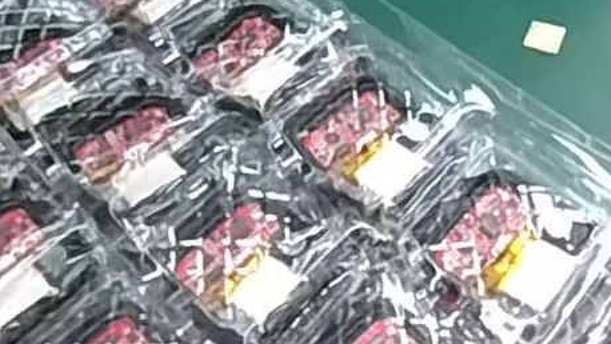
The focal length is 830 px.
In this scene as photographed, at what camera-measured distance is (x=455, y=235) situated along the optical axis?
0.757 feet

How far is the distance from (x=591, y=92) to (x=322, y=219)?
0.537 ft

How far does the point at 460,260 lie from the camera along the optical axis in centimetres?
22.8

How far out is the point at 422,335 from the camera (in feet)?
0.72

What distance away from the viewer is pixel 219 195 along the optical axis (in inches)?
9.56

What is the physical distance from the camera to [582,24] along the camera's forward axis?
14.05 inches

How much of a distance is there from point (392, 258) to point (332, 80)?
0.06 metres

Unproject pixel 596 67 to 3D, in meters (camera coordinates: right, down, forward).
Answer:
(0.127, -0.045, 0.346)

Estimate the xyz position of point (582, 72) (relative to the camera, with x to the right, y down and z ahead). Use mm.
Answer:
(120, -43, 347)

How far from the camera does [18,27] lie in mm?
290

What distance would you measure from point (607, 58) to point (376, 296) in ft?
0.61

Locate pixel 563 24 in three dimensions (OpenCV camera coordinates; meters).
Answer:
(0.116, -0.066, 0.359)

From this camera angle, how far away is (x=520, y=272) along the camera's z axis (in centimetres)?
22.2

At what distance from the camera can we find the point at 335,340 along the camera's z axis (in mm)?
222

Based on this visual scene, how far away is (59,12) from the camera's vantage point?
29.2 centimetres
